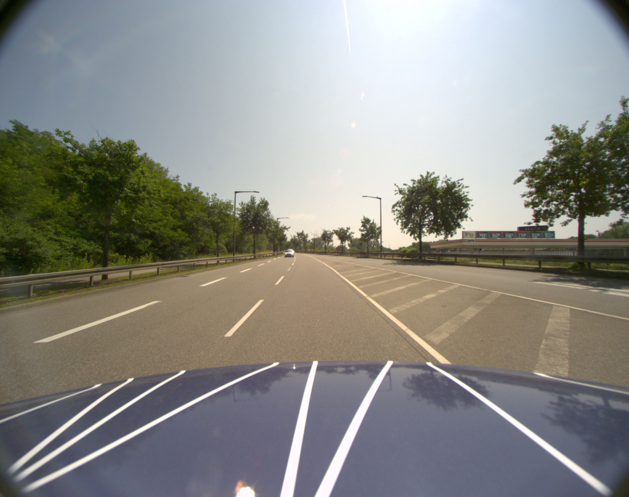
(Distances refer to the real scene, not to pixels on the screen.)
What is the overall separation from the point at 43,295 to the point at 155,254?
14.7 m

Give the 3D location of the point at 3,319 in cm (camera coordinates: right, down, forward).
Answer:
(-833, 183, 589)

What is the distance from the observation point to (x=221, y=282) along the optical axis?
460 inches

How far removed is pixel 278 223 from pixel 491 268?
37.9 meters

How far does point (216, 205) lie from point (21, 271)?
41.0 ft

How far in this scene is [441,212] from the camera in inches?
819

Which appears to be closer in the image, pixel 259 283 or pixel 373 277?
pixel 259 283

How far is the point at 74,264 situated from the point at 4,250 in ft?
15.1

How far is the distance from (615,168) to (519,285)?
7357 millimetres

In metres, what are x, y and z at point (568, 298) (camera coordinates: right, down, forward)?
(7.48, 1.40, 6.53)

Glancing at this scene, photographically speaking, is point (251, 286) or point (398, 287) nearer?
point (398, 287)

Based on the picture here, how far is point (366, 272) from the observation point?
48.3ft

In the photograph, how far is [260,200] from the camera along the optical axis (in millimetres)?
33453

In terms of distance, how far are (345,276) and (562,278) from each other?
10018 millimetres

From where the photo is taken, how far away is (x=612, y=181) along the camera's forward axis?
9412 millimetres

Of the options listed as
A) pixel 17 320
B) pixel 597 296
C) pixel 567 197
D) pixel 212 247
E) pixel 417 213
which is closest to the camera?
pixel 17 320

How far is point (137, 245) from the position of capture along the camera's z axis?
18886 millimetres

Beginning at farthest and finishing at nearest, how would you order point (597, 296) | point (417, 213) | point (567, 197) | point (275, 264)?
point (275, 264) > point (417, 213) > point (567, 197) > point (597, 296)

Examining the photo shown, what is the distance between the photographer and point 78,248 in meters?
16.0

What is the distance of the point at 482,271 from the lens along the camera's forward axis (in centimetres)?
1351

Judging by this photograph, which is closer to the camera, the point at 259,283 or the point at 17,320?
the point at 17,320

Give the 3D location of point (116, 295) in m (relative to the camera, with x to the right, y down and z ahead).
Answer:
(-7.95, 1.77, 8.81)

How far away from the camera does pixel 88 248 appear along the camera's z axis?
1589cm
